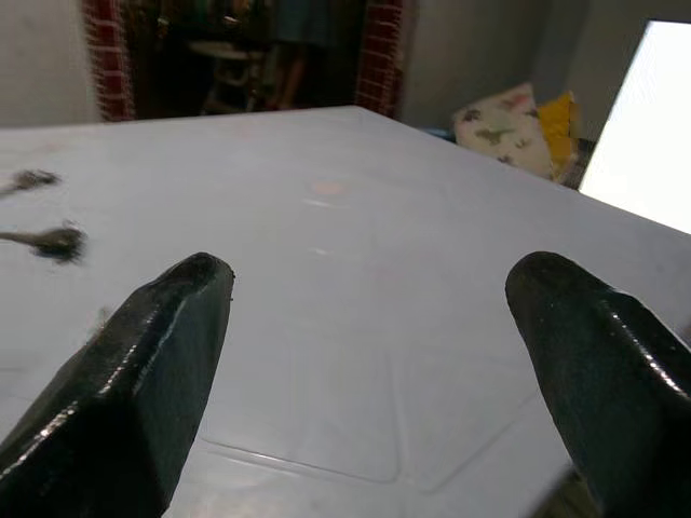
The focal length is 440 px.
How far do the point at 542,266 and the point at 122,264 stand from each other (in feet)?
1.15

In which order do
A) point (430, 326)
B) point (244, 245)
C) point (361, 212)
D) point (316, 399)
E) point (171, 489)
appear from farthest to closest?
point (361, 212), point (244, 245), point (430, 326), point (316, 399), point (171, 489)

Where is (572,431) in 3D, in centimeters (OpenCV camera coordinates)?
(4.1, 3.1, 7.8)

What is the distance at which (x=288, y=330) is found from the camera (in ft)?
1.03

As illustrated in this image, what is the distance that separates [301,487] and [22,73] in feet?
3.60

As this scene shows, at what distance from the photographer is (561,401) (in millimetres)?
81

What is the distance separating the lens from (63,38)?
951mm

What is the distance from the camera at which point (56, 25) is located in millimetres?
935

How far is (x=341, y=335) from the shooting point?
1.035ft

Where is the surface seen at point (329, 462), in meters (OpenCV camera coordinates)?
(-0.007, 0.107, 0.225)

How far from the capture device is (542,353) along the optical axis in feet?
0.29

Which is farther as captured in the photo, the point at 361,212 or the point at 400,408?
the point at 361,212

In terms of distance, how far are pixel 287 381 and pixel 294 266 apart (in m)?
0.14

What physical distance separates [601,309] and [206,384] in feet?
0.24

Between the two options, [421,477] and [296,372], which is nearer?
[421,477]

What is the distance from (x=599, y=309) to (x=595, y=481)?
0.093 ft

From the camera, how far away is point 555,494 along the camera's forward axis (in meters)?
0.22

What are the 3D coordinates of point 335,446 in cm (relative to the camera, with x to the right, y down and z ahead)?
(-0.4, 10.2, 23.4)

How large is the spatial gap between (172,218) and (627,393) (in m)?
0.44

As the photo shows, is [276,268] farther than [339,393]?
Yes

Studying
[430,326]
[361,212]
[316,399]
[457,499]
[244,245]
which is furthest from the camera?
[361,212]

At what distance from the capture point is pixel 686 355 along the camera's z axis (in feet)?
0.20

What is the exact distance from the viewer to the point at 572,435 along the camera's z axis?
0.08 m
